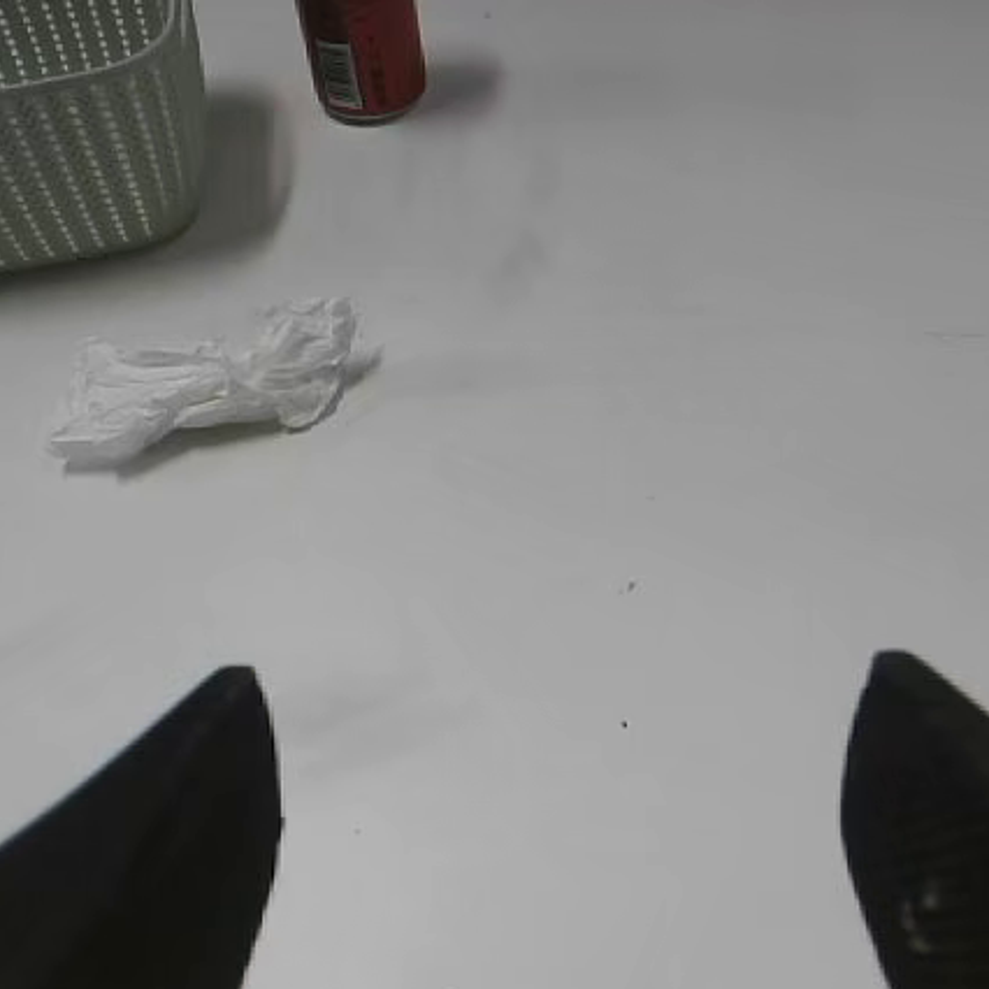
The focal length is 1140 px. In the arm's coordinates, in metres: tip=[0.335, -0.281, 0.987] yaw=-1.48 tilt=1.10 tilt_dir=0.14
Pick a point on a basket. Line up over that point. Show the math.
Basket: pixel (1, 128)
Going straight down, the gripper lands: below the image
Offset right in the image ≈ -0.217 m
Offset up in the image ≈ 0.327 m
Image right, in the arm's axes = (cos(yaw), sin(yaw)) = (cos(-1.48), sin(-1.48)) = (0.091, -0.996)
Image up, in the arm's axes = (-sin(yaw), cos(yaw)) = (0.996, 0.091)
Move = offset right · image right + offset up · image up = -0.217 · (0.091, -0.996) + 0.327 · (0.996, 0.091) = (0.306, 0.246) m
New position = tip + move = (0.335, -0.281) + (0.306, 0.246) = (0.641, -0.035) m
Distance to move = √(0.306² + 0.246²) = 0.393 m
Already lined up (within 0.02 m)? 0.393 ≥ 0.02, so no
